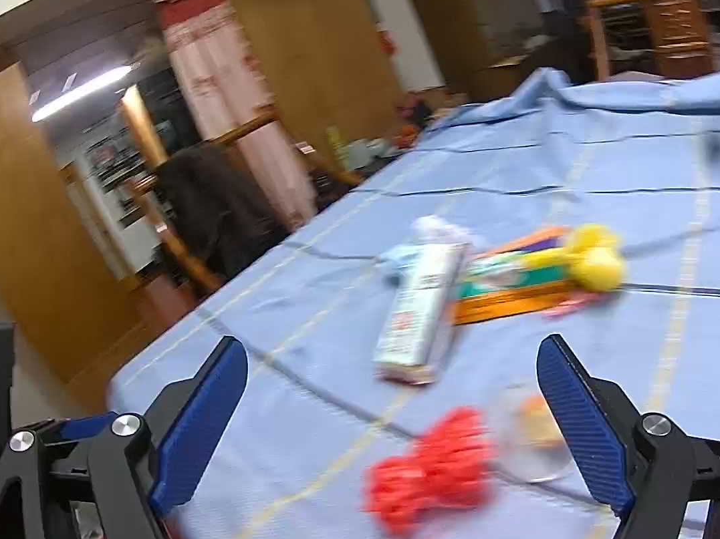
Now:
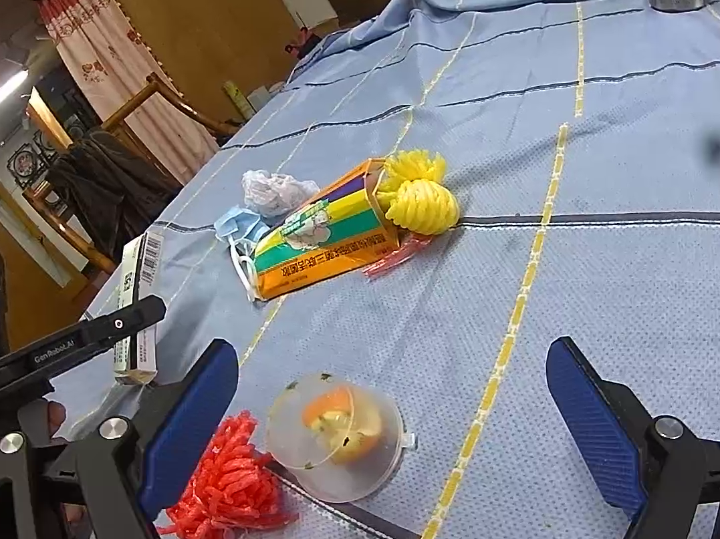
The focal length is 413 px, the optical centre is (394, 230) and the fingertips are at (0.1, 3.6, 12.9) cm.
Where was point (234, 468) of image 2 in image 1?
[466, 447]
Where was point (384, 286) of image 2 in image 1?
[560, 327]
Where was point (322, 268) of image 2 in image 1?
[505, 306]
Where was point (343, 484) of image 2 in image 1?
[539, 467]
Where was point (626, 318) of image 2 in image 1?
out of view
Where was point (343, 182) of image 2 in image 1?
[533, 240]
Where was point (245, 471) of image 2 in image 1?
[470, 451]
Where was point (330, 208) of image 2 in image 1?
[526, 258]
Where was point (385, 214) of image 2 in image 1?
[568, 270]
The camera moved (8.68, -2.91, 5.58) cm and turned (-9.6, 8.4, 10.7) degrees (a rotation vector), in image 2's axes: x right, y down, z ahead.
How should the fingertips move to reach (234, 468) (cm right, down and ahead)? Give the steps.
Same point in image 1: (466, 447)
Lens distortion: too large to triangulate
Estimated depth: about 14.0 cm
Right of the camera: about -6.6 cm
Down from the camera: about 9.8 cm
From the fingertips = (right, down, depth) - fingertips = (-6.6, 9.8, 14.0) - (0.1, 3.6, 12.9) = (-6.7, 6.2, 1.1) cm
Between the fingers? no
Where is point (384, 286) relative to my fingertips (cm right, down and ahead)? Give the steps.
Same point in image 1: (560, 327)
Lens distortion: too large to triangulate
Estimated depth: about 22.7 cm
Right of the camera = (x - centre x) * depth / focal length = (384 - 394) * 22.7 / 413 = -0.5 cm
Down from the camera = (y - centre y) * depth / focal length = (286 - 230) * 22.7 / 413 = 3.1 cm
From the fingertips = (right, down, depth) - fingertips = (-0.5, 3.1, 22.7) - (0.1, 3.6, 12.9) = (-0.6, -0.5, 9.8) cm
Between the fingers? no
